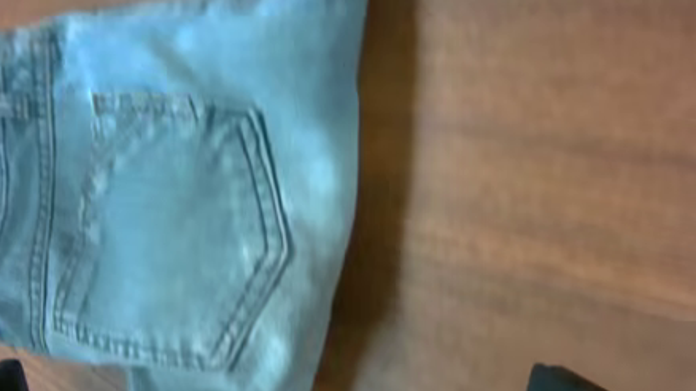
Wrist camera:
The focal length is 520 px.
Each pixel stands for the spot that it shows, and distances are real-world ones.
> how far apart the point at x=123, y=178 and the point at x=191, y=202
roughly 1.7 inches
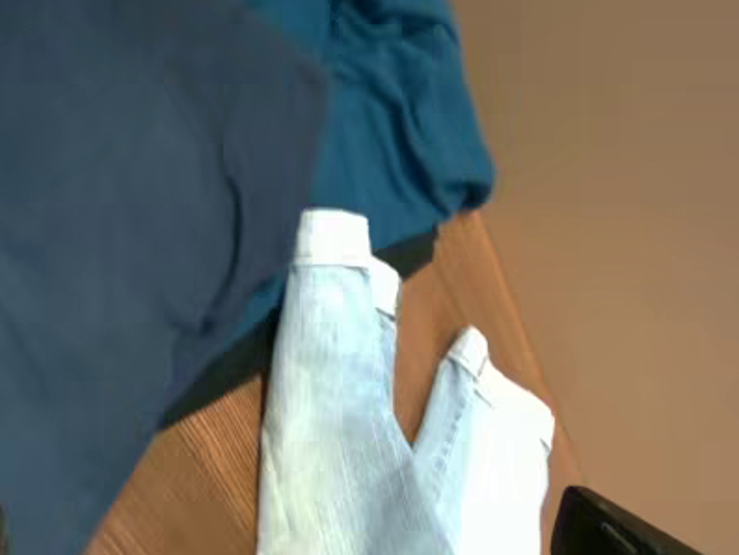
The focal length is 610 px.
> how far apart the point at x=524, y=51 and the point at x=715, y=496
roughly 18.2 inches
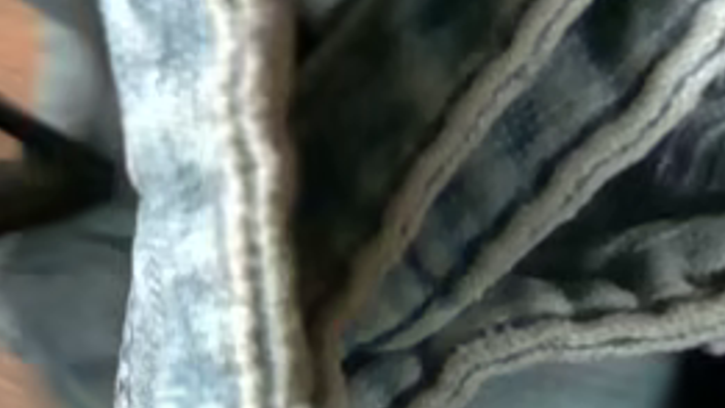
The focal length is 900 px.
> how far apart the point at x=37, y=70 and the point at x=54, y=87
roughly 0.7 inches
